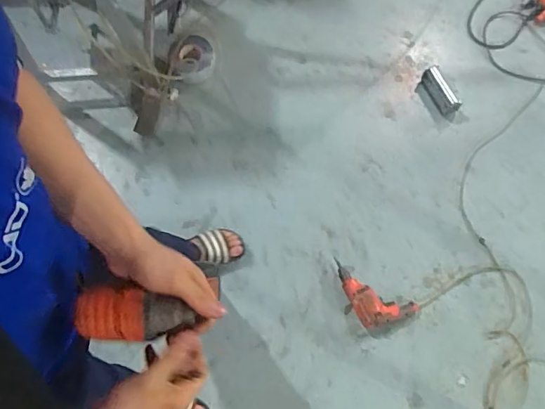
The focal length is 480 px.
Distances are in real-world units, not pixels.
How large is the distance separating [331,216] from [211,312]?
41.38 inches

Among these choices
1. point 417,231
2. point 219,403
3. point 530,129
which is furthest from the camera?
point 530,129

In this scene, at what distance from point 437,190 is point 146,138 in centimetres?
100.3

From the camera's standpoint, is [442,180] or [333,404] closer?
[333,404]

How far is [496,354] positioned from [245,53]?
1.303 metres

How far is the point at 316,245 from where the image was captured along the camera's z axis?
149.0cm

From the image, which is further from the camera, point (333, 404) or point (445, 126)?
point (445, 126)

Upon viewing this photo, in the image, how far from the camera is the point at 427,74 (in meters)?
1.689

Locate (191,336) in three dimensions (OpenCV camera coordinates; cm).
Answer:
(-8.3, 13.6, 49.7)

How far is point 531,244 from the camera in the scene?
5.157 feet

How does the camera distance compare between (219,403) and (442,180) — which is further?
(442,180)

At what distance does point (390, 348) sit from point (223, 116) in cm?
95.2

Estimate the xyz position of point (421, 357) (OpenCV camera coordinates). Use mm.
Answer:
(434, 446, 1411)

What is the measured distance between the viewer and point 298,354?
4.694ft

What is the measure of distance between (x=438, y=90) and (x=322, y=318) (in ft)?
2.884

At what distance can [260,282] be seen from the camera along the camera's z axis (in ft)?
4.824

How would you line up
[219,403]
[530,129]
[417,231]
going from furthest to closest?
[530,129] → [417,231] → [219,403]

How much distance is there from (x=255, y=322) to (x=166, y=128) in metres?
0.737

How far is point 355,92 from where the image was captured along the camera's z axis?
1718 mm

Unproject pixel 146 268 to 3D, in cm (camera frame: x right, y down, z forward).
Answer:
(-12.9, 6.6, 49.5)

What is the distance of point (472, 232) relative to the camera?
1.557 m

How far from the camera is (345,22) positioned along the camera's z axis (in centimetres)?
182.7

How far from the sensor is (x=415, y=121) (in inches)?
66.34
